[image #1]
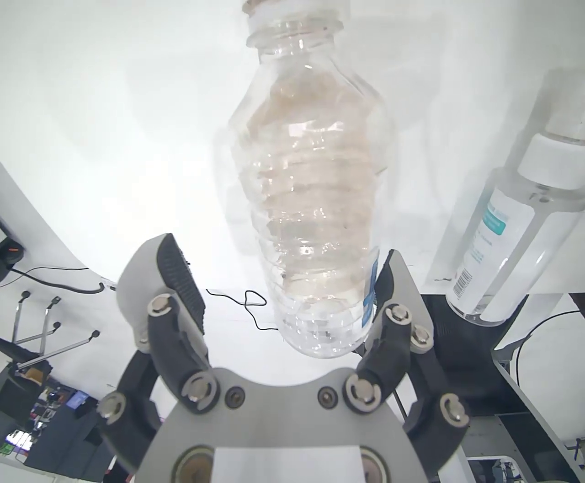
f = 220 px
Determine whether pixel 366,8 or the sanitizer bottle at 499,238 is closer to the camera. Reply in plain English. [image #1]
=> Pixel 366,8.
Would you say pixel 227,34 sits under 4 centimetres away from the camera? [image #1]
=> no
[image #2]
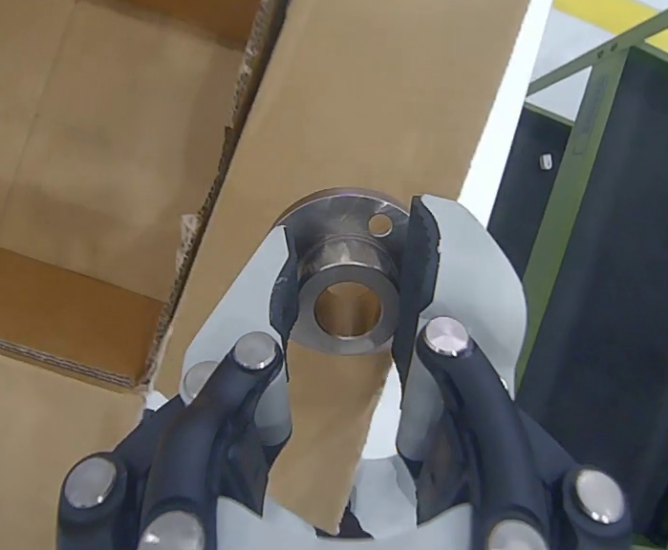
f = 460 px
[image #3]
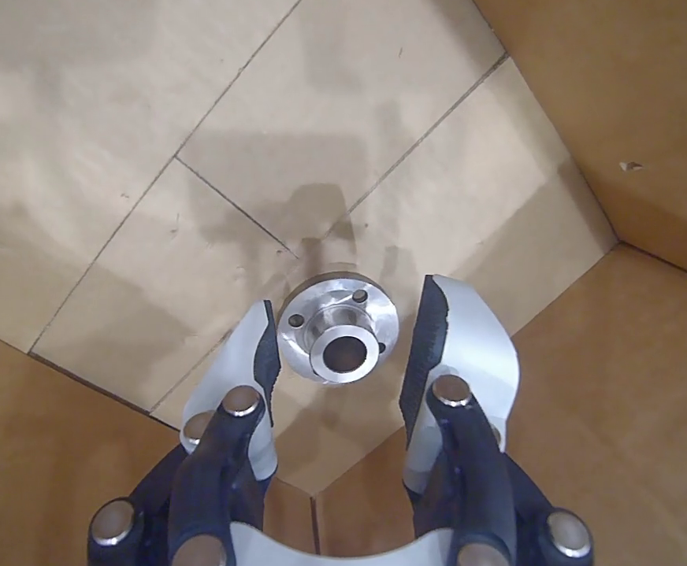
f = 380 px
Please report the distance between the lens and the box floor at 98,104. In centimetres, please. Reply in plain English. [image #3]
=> That's 12.5 centimetres.
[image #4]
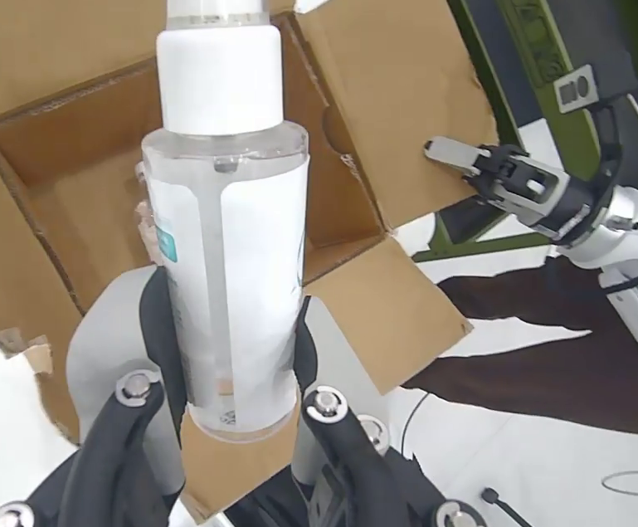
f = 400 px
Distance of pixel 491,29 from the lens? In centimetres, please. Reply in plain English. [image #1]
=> 7.7 centimetres or so.
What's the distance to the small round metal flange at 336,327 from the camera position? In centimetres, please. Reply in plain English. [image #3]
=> I'd estimate 14.9 centimetres.
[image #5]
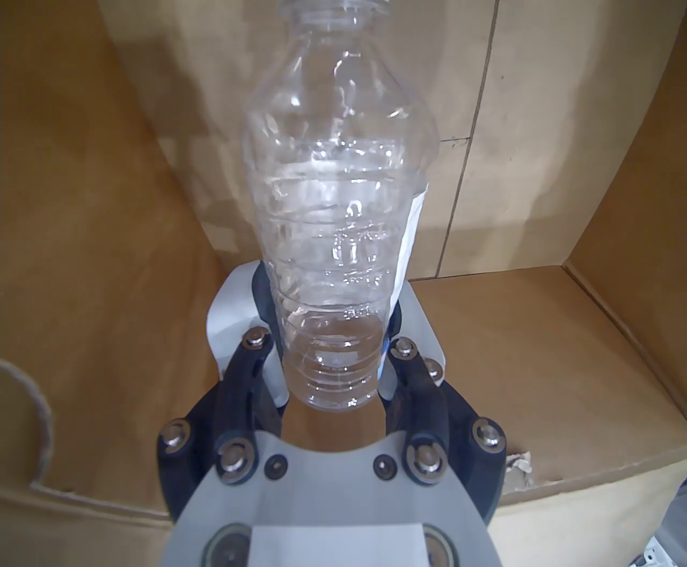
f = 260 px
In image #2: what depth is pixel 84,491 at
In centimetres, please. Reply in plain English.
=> It's roughly 7.1 centimetres from the lens.
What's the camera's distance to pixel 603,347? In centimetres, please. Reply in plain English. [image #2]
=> Estimated at 63.9 centimetres.
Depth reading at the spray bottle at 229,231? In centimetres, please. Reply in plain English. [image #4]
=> 9.0 centimetres.
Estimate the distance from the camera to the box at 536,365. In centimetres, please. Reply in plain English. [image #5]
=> Its depth is about 16.2 centimetres.
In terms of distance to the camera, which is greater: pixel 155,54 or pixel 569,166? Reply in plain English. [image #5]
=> Pixel 569,166 is deeper.
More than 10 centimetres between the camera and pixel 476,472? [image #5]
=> no
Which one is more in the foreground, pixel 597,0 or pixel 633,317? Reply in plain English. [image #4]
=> I'd say pixel 633,317.
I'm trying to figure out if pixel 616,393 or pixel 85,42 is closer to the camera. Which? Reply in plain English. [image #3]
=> Pixel 85,42 is in front.
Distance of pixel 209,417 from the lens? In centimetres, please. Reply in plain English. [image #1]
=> I'd say 5.4 centimetres.
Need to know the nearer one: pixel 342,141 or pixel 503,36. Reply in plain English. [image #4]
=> Pixel 342,141, it seems.
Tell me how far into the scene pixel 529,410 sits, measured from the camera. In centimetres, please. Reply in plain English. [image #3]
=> Maybe 15.9 centimetres.
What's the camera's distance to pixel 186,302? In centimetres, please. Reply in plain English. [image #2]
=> It's roughly 23.4 centimetres from the lens.
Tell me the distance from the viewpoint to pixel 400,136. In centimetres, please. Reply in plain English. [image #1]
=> Close to 11.0 centimetres.
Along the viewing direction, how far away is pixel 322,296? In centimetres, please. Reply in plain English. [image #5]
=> It's 8.9 centimetres away.
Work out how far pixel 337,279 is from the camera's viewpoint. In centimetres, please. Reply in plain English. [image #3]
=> Estimated at 15.1 centimetres.
